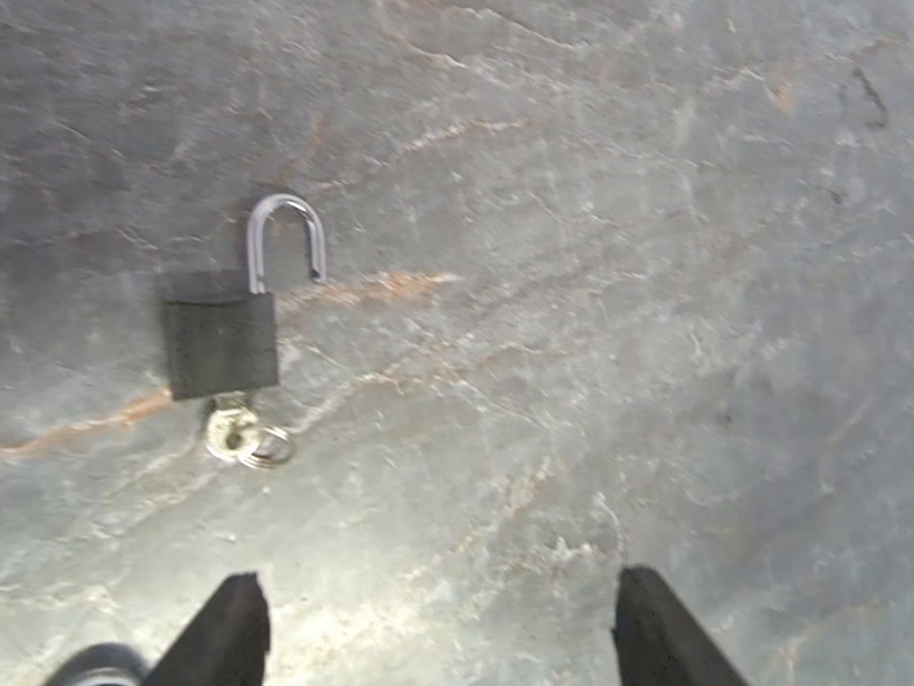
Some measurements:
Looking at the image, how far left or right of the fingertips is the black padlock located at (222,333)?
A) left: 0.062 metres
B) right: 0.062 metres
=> A)
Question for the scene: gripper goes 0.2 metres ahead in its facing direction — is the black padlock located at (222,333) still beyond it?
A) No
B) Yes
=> A)
